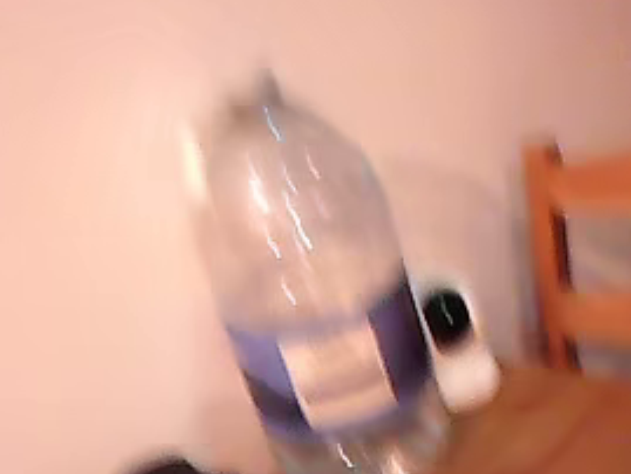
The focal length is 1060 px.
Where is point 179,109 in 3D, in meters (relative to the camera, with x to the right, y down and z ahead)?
(-0.099, -0.093, 0.823)

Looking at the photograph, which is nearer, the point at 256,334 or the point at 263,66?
the point at 256,334

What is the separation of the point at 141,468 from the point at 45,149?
234 millimetres

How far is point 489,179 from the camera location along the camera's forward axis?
1106 mm

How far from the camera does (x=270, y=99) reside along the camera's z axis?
80.1 centimetres

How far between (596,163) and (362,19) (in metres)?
0.252

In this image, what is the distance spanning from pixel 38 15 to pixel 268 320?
0.254 m

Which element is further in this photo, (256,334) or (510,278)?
(510,278)

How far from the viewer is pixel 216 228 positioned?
0.799 metres

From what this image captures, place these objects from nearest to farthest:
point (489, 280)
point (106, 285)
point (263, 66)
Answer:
1. point (106, 285)
2. point (263, 66)
3. point (489, 280)

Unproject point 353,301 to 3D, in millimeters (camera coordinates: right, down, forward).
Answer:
(28, 48, 795)

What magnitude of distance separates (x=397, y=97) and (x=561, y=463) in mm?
374

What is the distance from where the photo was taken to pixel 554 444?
0.851m

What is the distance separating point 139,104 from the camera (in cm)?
79.7

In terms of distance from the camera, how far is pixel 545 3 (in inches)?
45.28

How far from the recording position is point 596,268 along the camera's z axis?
1254 millimetres

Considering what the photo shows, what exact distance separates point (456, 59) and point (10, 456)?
1.849ft

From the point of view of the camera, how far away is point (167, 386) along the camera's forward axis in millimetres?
829

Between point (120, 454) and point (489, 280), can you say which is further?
point (489, 280)

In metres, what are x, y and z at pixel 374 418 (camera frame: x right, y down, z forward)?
(0.045, 0.141, 0.818)

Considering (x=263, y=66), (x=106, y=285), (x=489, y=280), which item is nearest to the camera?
(x=106, y=285)

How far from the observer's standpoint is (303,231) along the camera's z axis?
79.0 centimetres

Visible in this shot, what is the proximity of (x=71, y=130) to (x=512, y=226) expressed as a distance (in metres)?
0.540
